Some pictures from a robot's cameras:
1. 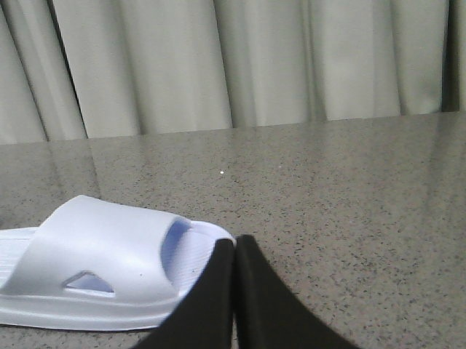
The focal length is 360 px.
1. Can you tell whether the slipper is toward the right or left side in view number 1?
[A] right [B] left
B
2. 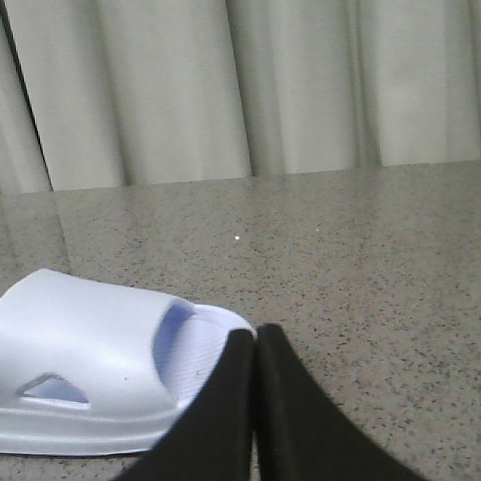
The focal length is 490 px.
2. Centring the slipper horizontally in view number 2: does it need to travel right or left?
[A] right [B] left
A
